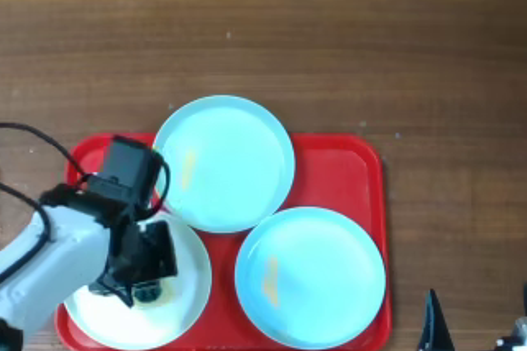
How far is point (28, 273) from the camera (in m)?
0.534
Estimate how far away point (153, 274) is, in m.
0.811
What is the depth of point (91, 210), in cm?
62.9
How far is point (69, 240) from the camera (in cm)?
58.6
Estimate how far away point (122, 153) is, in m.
0.707
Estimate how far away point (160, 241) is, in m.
0.816
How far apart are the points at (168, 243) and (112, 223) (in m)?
0.186
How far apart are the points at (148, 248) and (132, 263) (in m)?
0.047
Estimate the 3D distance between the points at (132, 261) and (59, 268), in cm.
20.4
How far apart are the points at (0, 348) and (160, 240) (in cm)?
38.2
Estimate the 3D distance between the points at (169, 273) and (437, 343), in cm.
28.6
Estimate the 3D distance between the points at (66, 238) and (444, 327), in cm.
36.1
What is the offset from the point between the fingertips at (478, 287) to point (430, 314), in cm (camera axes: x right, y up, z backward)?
-5.3, -2.5, 1.9
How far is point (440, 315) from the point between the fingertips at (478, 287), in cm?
6.3
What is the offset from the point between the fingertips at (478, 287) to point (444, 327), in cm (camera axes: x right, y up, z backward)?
-4.7, -3.7, 4.2
